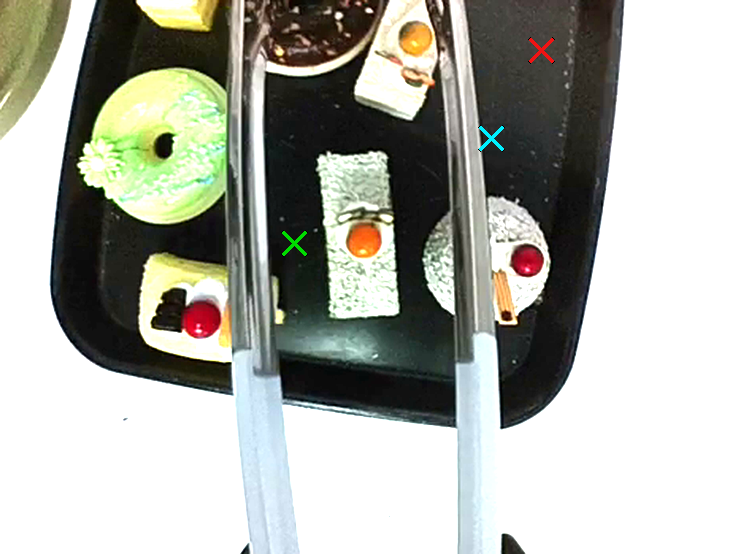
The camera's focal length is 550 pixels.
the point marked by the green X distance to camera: 25 cm
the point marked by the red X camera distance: 24 cm
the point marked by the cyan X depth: 24 cm
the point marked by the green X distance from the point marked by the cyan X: 10 cm
